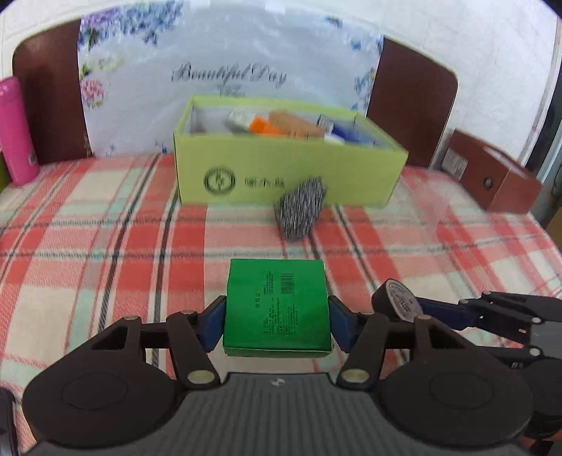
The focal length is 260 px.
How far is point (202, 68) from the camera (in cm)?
30.9
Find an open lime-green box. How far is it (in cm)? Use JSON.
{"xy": [281, 175], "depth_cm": 28.1}
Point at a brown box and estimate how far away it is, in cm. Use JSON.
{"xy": [492, 175], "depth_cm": 38.2}
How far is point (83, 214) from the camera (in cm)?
25.1
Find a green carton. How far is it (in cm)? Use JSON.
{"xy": [277, 309], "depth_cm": 13.4}
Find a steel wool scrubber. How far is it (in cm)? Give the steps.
Pixel: (300, 208)
Edge pixels: (290, 189), (313, 226)
Size in pixels = sqrt((313 - 290)^2 + (226 - 189)^2) = 44 px
Actual size: about 4.6 cm
Depth = focal length * actual size / size in pixels = 260 * 4.6 / 44 = 27.2 cm
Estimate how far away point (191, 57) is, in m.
0.292
